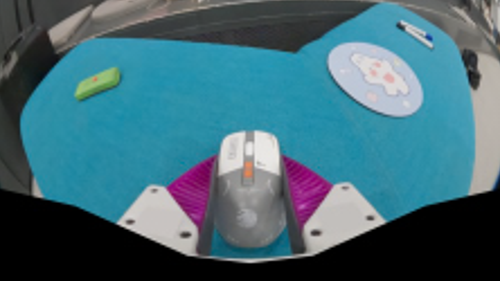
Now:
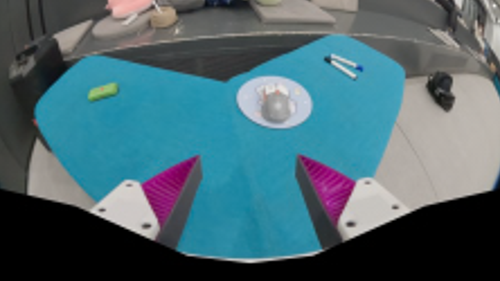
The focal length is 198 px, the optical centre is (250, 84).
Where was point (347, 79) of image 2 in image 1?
[426, 49]
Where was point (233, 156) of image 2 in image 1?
[364, 176]
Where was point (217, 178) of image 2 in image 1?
hidden
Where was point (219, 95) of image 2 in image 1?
[299, 71]
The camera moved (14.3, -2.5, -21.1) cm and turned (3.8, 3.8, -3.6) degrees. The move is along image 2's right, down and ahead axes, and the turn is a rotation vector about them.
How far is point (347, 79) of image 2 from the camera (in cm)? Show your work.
In image 1: (426, 49)
Lens distortion: too large to triangulate
Estimated depth ≈ 62.1 cm
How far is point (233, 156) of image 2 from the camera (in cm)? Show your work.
In image 1: (364, 176)
Lens distortion: too large to triangulate
Estimated depth ≈ 38.6 cm
